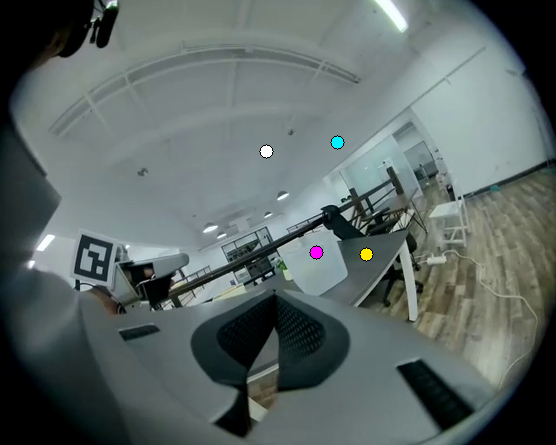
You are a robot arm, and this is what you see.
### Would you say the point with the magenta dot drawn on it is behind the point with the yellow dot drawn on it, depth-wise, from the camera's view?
no

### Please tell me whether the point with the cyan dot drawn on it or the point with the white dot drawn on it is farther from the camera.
point with the white dot drawn on it

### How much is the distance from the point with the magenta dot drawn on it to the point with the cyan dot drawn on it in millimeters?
4069

